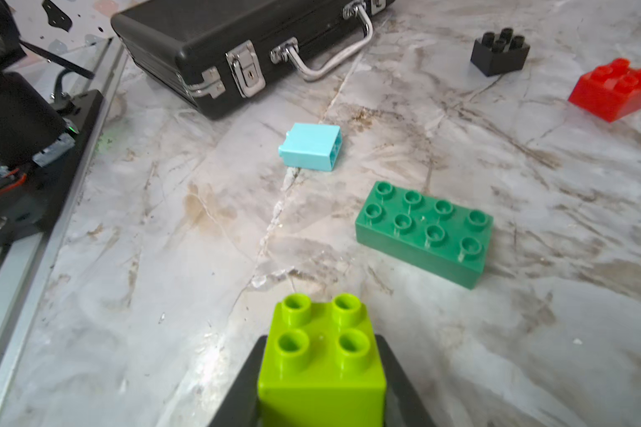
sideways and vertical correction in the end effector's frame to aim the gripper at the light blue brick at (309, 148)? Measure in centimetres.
It's 1.0 cm to the left and 2.4 cm up in the gripper's frame.

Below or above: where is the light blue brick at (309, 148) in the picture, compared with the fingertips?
In the picture, the light blue brick at (309, 148) is above the fingertips.

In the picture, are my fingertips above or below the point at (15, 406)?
In the picture, the fingertips are above the point at (15, 406).

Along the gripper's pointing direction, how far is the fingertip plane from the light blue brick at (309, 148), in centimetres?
It's 12.9 cm.

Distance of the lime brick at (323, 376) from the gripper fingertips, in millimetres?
Around 26 mm, I'd say.

